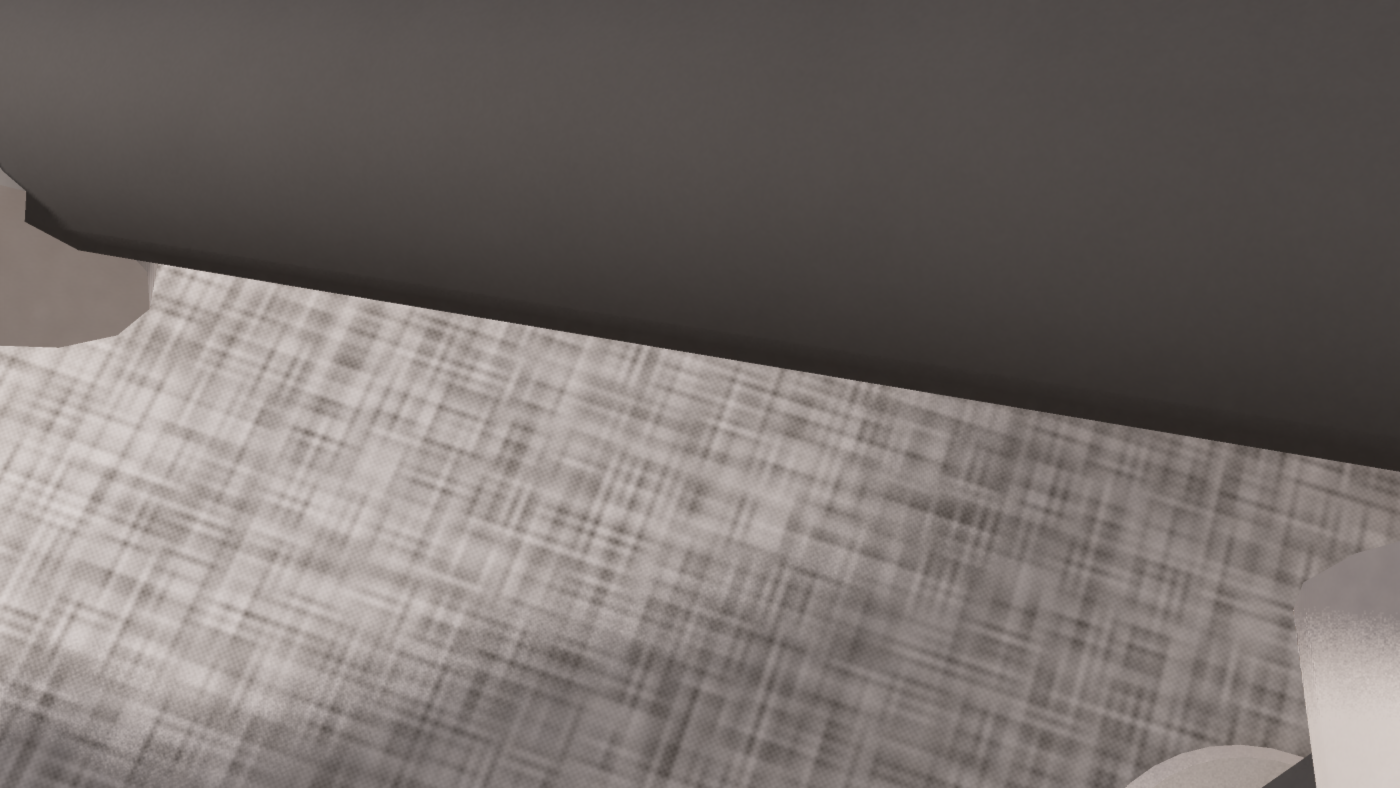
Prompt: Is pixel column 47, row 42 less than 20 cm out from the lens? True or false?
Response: false

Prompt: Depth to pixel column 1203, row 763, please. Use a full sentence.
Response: Relative to the camera, pixel column 1203, row 763 sits at a depth of 41.3 cm.

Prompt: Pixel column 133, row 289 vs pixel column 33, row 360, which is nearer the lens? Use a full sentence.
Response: Checking pixel column 133, row 289 against pixel column 33, row 360, the one with less depth is pixel column 133, row 289.

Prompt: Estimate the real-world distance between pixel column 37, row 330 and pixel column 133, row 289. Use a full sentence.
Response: The vector from pixel column 37, row 330 to pixel column 133, row 289 has a length of 3.0 cm.

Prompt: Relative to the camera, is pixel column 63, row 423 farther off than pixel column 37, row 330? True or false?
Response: true

